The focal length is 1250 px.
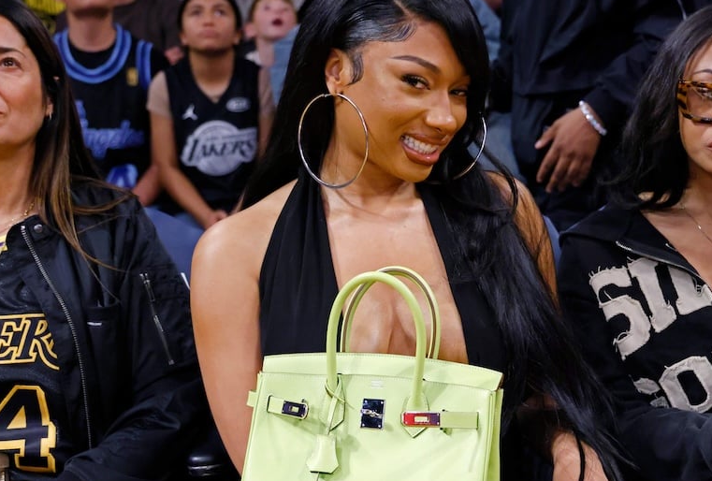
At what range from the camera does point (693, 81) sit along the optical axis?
8.20 ft

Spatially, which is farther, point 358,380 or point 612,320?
point 612,320

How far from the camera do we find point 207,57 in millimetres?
4523

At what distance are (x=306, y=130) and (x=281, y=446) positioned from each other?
2.44 ft

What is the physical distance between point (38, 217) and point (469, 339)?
39.2 inches

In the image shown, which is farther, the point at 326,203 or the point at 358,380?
the point at 326,203

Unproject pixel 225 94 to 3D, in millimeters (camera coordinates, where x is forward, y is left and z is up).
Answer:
(4422, 460, 511)

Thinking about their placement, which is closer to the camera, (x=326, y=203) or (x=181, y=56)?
(x=326, y=203)

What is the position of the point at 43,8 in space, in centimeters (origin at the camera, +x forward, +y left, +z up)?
(504, 124, 92)

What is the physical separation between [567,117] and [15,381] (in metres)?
1.67

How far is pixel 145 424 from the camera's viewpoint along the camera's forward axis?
254 cm

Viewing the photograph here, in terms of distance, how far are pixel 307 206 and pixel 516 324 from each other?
472 mm

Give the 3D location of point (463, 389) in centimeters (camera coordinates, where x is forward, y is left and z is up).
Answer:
(195, -17, -23)

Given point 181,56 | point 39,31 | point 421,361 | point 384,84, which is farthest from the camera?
point 181,56

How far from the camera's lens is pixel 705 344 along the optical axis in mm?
2423

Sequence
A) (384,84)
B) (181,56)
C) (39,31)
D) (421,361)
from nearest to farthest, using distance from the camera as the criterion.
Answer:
1. (421,361)
2. (384,84)
3. (39,31)
4. (181,56)

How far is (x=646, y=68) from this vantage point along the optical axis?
3378 millimetres

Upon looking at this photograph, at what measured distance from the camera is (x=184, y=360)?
2.62m

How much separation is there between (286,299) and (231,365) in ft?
0.52

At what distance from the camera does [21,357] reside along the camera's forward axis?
2547 mm

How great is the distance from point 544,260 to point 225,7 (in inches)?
96.9

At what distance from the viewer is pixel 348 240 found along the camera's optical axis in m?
2.41

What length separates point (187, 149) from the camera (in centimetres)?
434
